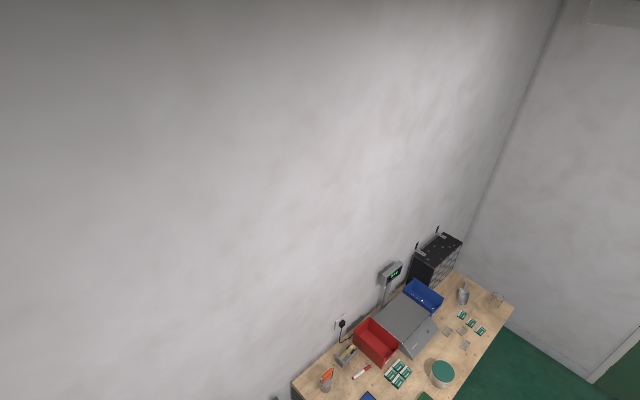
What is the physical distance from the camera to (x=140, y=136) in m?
0.688

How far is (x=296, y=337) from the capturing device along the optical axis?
1637 millimetres

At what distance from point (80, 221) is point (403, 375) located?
5.880 feet

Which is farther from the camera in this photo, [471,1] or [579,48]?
[579,48]

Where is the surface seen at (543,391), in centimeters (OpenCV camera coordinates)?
(186.4, 159.7, 274.8)

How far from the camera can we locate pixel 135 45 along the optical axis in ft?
1.997

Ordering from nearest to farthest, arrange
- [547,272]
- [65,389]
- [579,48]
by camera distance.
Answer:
[65,389] < [579,48] < [547,272]

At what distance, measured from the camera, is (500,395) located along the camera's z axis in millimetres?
2701

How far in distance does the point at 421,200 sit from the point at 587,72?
4.581ft

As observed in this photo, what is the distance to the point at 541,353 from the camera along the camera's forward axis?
9.942ft

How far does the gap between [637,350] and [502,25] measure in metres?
2.636

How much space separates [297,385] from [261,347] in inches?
21.08

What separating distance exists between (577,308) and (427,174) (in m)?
2.007

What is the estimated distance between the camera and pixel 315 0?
2.729 ft

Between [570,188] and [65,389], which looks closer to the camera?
[65,389]

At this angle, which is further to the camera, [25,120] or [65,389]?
[65,389]

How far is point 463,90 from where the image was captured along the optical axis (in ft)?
5.506

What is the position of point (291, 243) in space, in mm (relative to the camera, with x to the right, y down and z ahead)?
(-107, 164, 1241)

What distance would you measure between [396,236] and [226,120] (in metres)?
1.394

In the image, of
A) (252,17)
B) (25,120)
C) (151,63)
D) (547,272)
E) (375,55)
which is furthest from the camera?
(547,272)

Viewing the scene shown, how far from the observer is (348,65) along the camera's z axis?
1020 millimetres

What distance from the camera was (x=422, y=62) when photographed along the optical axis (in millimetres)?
1299

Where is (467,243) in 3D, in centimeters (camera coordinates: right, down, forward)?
(144.5, 42.6, 322.9)
